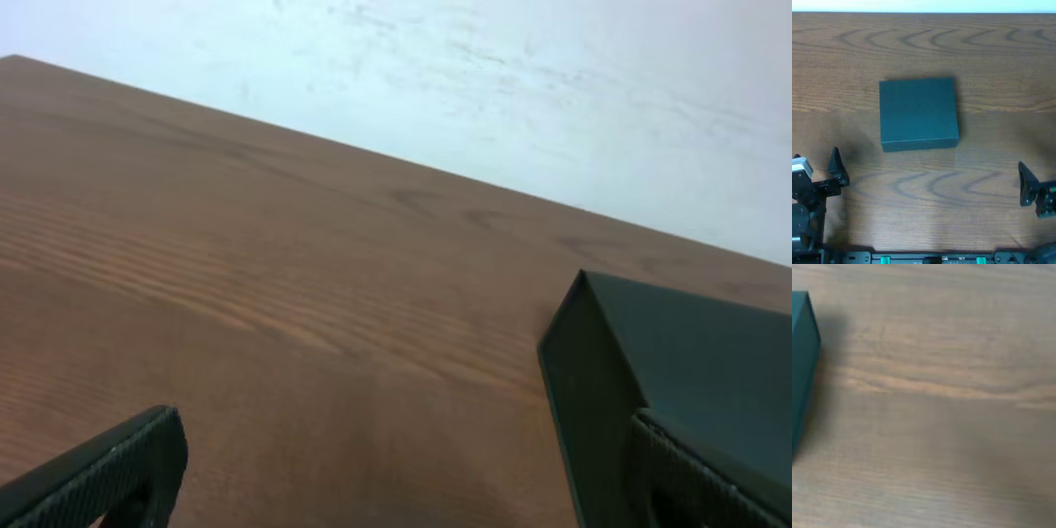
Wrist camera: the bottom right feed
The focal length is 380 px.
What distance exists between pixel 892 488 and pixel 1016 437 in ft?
0.466

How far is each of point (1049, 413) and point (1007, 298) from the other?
0.617 feet

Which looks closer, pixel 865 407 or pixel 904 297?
pixel 865 407

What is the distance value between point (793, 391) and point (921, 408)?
141 millimetres

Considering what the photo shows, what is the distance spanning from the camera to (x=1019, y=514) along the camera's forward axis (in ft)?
1.207

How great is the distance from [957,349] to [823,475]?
0.224 meters

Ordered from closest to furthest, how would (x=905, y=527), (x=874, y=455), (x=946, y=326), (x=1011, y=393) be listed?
(x=905, y=527) < (x=874, y=455) < (x=1011, y=393) < (x=946, y=326)

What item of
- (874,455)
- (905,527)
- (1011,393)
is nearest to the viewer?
(905,527)

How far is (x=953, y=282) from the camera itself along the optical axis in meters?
0.556

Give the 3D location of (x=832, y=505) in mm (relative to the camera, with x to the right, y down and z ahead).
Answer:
(-89, 106, 366)

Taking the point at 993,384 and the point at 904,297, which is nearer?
the point at 993,384

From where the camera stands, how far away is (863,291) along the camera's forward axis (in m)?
0.541

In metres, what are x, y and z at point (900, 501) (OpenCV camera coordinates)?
(-0.023, 0.102, 0.371)

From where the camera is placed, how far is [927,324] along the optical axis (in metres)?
0.506

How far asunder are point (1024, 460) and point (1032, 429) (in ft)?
0.123

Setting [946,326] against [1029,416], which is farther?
[946,326]

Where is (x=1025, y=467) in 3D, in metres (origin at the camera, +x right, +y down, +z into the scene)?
(0.101, 0.071, 0.394)

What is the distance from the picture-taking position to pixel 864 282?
1.816ft

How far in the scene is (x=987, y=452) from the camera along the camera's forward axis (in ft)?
1.322

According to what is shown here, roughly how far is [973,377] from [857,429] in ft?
0.491

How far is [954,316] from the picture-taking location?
1.690 ft

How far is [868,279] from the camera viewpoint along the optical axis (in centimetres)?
55.5

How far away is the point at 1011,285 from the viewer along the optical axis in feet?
1.808
